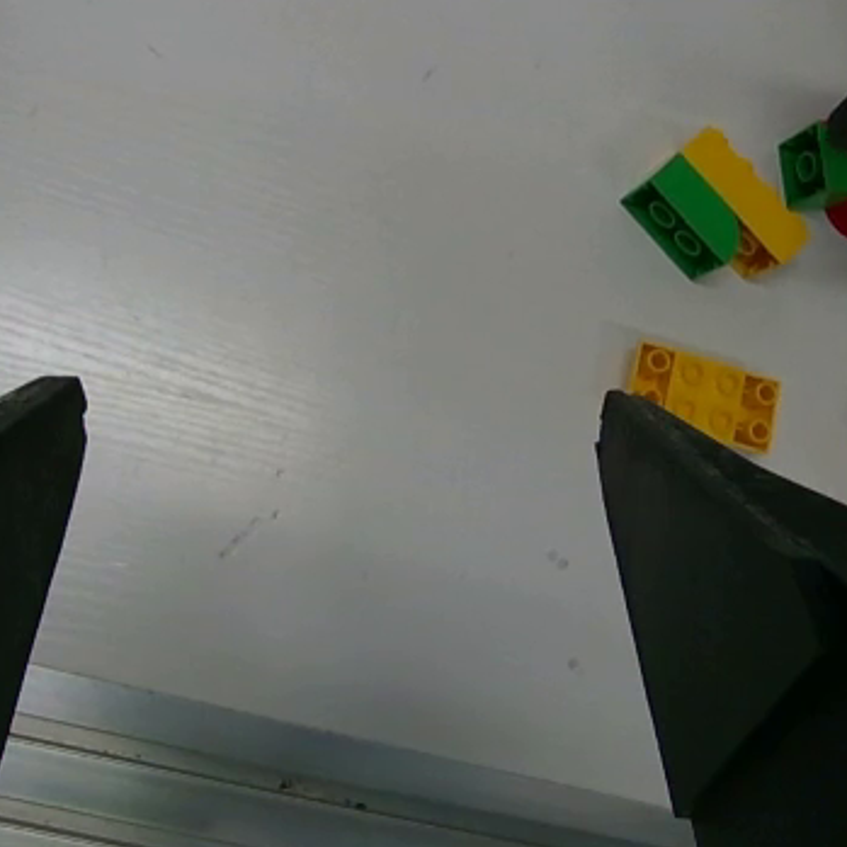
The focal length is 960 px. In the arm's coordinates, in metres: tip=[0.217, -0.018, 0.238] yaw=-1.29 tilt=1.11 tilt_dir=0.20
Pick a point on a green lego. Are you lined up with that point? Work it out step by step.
Green lego: at (678, 209)
Going straight down, the gripper lands at: (264, 470)
Offset right in the picture: about 0.161 m
Offset up in the picture: about 0.104 m
Picture right, in the arm's axes = (cos(yaw), sin(yaw)) = (cos(-1.29), sin(-1.29)) = (0.277, -0.961)
Picture up, in the arm's axes = (-sin(yaw), cos(yaw)) = (0.961, 0.277)
Move = offset right * picture right + offset up * picture up = 0.161 * (0.277, -0.961) + 0.104 * (0.961, 0.277) = (0.145, -0.126) m
New position = tip + move = (0.217, -0.018) + (0.145, -0.126) = (0.362, -0.144) m
Distance to move = sqrt(0.145^2 + (-0.126)^2) = 0.192 m
Lined up (within 0.02 m)? 0.192 >= 0.02, so no
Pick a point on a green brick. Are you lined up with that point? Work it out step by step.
Green brick: at (823, 173)
Going straight down, the gripper lands at: (264, 470)
Offset right in the picture: about 0.232 m
Offset up in the picture: about 0.127 m
Picture right, in the arm's axes = (cos(yaw), sin(yaw)) = (cos(-1.29), sin(-1.29)) = (0.277, -0.961)
Picture up, in the arm's axes = (-sin(yaw), cos(yaw)) = (0.961, 0.277)
Move = offset right * picture right + offset up * picture up = 0.232 * (0.277, -0.961) + 0.127 * (0.961, 0.277) = (0.186, -0.188) m
New position = tip + move = (0.217, -0.018) + (0.186, -0.188) = (0.403, -0.206) m
Distance to move = sqrt(0.186^2 + (-0.188)^2) = 0.264 m
Lined up (within 0.02 m)? 0.264 >= 0.02, so no
